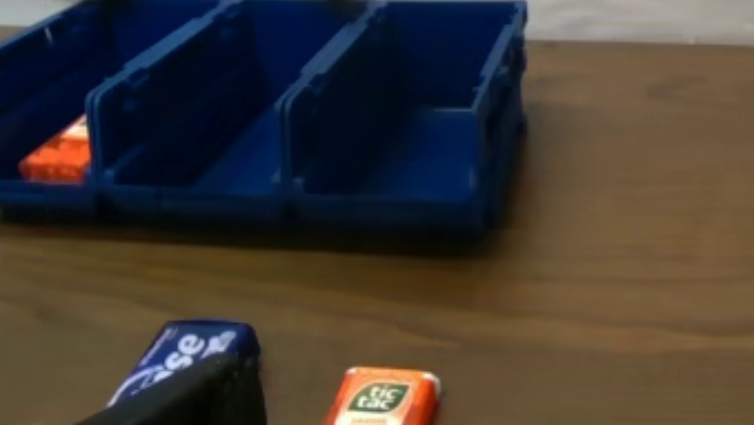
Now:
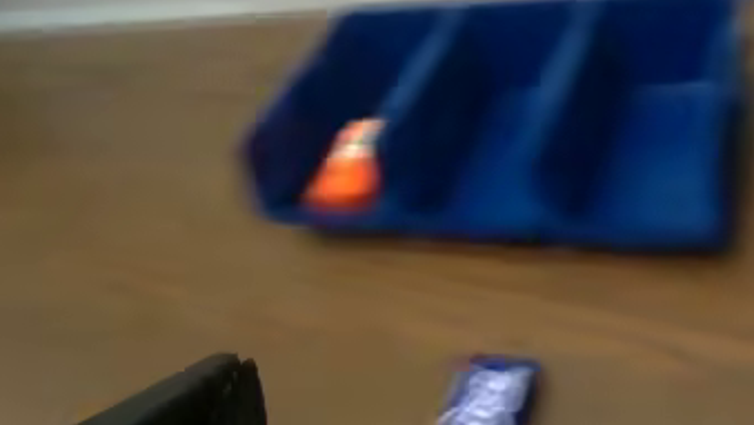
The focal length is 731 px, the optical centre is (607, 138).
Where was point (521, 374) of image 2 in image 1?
[227, 338]
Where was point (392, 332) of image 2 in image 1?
[73, 316]
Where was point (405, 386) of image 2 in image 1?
[76, 368]
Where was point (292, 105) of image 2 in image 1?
[2, 62]
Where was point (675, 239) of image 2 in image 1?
[435, 215]
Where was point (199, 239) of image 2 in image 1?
out of view
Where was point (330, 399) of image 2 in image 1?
out of view
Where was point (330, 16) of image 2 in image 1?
hidden
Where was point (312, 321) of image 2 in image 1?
out of view
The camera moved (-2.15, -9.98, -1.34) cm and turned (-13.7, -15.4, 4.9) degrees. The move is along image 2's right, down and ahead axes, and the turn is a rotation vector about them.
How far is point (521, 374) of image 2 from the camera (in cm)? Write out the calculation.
Same point in image 1: (227, 338)
Lens distortion: small
With the camera's turn undone = (227, 338) rotated by (13.7, 15.4, -4.9) degrees = (469, 168)
Shift in y = 168 - 374 = -206 px
Pixels from centre = 168 - 138 = 30 px
Depth = (focal length * move down - pixels from centre * move ahead) / shift = (731 * (-9.98) - 30 * (-1.34)) / (-206) = (-7295.38 - (-40.2)) / (-206) = -7255.18 / (-206) = 35.2 cm
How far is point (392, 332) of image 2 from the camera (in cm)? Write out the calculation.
Same point in image 1: (73, 316)
Lens distortion: small
With the camera's turn undone = (73, 316) rotated by (13.7, 15.4, -4.9) degrees = (348, 156)
Shift in y = 156 - 332 = -176 px
Pixels from centre = 156 - 138 = 18 px
Depth = (focal length * move down - pixels from centre * move ahead) / shift = (731 * (-9.98) - 18 * (-1.34)) / (-176) = (-7295.38 - (-24.12)) / (-176) = -7271.26 / (-176) = 41.3 cm
